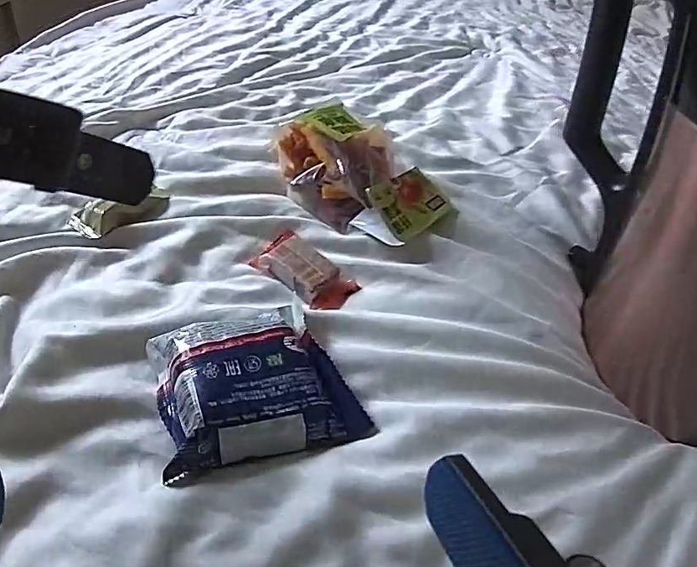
Distance from the surface at <358, 176> to the surface at <338, 125>? Reply in plain English.
=> The Euclidean distance from the surface at <338, 125> to the surface at <358, 176> measures 1.6 inches.
quick check: the surface at <243, 503> or the surface at <105, 345> closer to cam? Reply in plain English.
=> In this photo, of the surface at <243, 503> and the surface at <105, 345>, the one closer to the camera is the surface at <243, 503>.
What's the distance to the surface at <0, 366> from the camera position? Reply in plain English.
=> The distance from the camera to the surface at <0, 366> comes out to 9.1 inches.
If you measured straight from the surface at <590, 378> to the surface at <105, 345> with a ruler, what would you get? Reply in plain English.
=> A string stretched from the surface at <590, 378> to the surface at <105, 345> would measure 10.6 inches.
From the camera's point of view, is the surface at <223, 96> more than 40 inches away?
=> no
I want to know how far the surface at <223, 96> is from the surface at <0, 366>. Reply in plain English.
=> A straight line from the surface at <223, 96> to the surface at <0, 366> would be 14.2 inches long.
